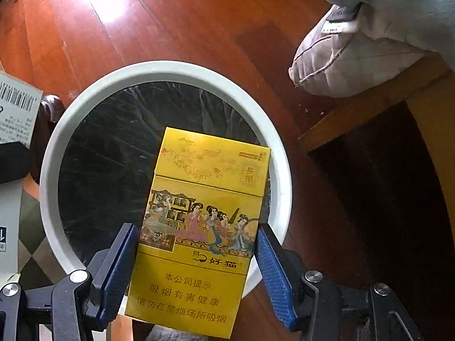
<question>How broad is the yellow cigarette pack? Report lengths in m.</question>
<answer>0.053</answer>
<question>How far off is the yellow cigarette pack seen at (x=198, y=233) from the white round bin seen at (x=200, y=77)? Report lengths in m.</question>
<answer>0.151</answer>
